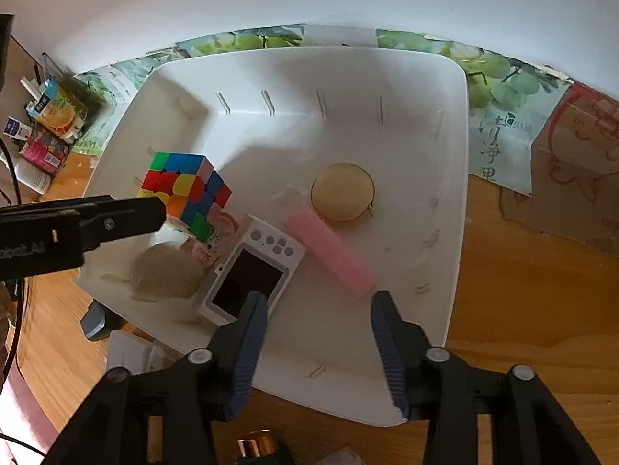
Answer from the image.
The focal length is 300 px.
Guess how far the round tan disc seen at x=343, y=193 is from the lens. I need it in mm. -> That's 238 millimeters.
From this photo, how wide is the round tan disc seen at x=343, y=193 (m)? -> It's about 0.054 meters across.
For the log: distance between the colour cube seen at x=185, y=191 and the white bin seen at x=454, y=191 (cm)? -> roughly 18.3 centimeters
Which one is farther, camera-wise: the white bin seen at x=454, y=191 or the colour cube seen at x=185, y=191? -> The colour cube sits farther back.
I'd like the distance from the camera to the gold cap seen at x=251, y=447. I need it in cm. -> Somewhere near 16.7 centimeters.
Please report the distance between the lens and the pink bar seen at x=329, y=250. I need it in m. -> I'd say 0.219 meters.
